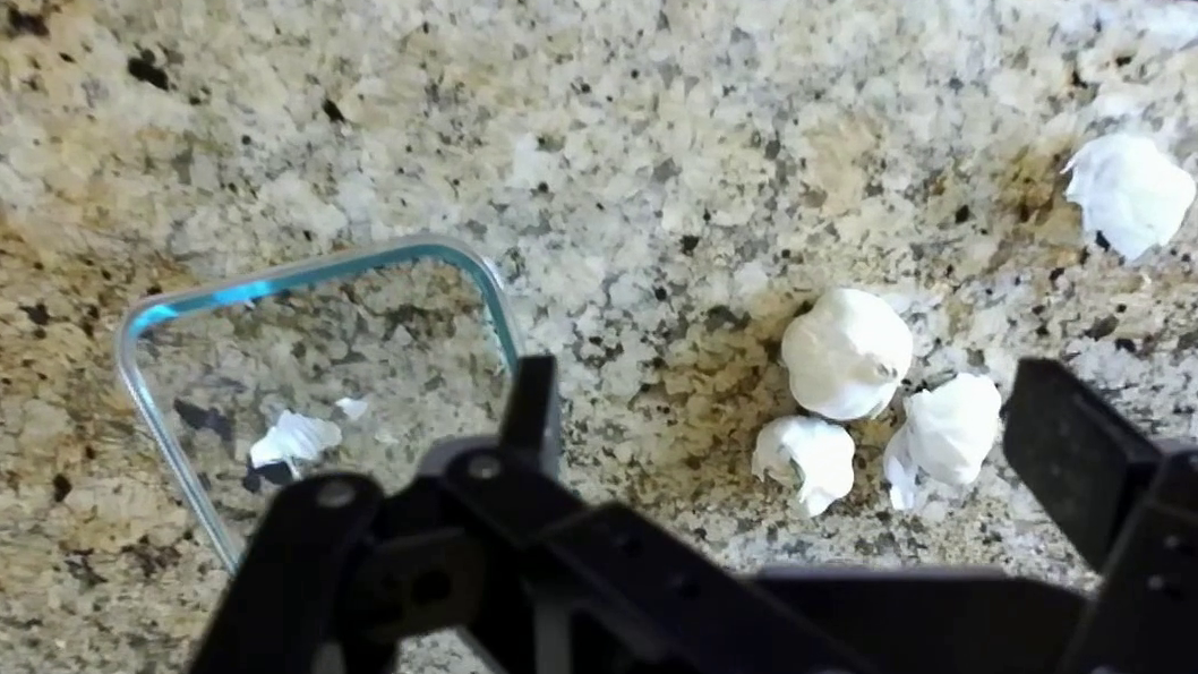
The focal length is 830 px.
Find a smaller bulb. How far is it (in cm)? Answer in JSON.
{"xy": [805, 462], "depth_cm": 39.3}
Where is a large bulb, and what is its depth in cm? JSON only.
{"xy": [846, 352], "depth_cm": 36.5}
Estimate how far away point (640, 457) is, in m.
0.437
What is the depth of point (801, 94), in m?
0.363
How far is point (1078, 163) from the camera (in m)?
0.367
